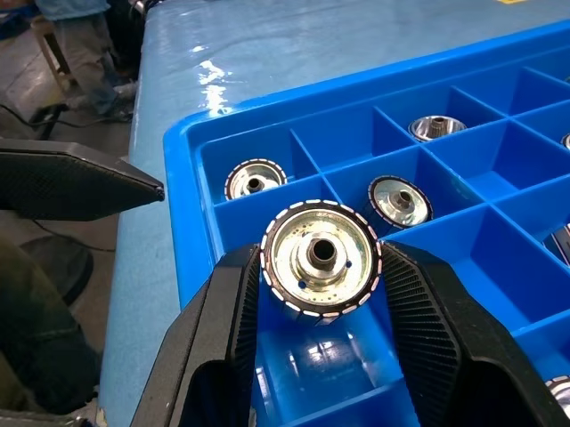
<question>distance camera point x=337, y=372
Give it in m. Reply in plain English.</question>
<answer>Measured from the camera, point x=337, y=372 is 0.149 m away.</answer>
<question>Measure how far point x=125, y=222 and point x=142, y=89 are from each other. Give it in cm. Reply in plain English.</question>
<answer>As the crow flies, point x=125, y=222 to point x=142, y=89 is 23.6 cm.</answer>
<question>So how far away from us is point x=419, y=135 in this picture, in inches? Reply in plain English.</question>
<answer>The camera is separated from point x=419, y=135 by 8.2 in.</answer>
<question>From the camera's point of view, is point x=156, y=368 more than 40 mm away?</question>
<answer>Yes.</answer>
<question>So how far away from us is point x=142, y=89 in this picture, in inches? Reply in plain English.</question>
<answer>Point x=142, y=89 appears at a camera distance of 15.9 in.</answer>
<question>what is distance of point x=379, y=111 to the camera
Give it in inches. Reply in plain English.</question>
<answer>Looking through the camera, point x=379, y=111 is about 8.2 in away.</answer>
